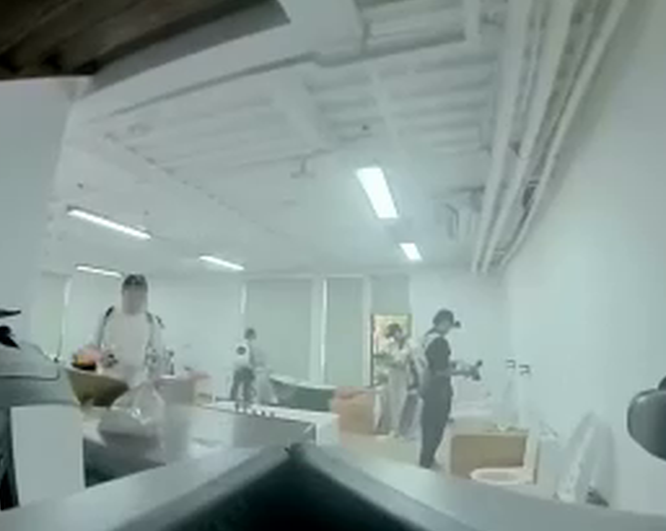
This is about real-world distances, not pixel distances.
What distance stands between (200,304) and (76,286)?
196.4 cm

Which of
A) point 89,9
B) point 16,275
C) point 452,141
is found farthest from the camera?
point 452,141

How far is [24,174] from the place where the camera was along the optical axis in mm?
1674

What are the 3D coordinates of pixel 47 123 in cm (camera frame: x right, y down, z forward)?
(-158.0, -80.5, 178.1)

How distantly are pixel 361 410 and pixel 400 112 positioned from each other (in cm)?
446.4

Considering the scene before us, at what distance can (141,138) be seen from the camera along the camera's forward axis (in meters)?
2.972

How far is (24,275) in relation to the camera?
5.615ft

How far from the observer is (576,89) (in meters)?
1.750

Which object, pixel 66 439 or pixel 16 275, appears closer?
pixel 66 439

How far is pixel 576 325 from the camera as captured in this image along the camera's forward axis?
2.664 metres

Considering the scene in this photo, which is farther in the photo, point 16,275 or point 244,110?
point 244,110

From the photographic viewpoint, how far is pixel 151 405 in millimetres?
971

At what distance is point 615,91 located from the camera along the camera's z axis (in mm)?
1731

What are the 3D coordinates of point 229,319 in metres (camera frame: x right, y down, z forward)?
(-1.643, 0.878, 6.066)

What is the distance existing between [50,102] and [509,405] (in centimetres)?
519.6

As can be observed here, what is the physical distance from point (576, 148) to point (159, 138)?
125.83 inches

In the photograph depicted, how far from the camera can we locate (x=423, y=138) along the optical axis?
3125mm

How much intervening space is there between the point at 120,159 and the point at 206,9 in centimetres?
197.6

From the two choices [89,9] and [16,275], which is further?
[16,275]

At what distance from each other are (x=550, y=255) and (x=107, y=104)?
3667mm

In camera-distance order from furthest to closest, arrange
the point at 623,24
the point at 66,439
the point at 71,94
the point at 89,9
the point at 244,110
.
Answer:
the point at 244,110, the point at 71,94, the point at 623,24, the point at 89,9, the point at 66,439

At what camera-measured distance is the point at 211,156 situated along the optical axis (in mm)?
3369

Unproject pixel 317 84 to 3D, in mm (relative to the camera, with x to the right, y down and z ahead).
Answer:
(-84, -1169, 2382)
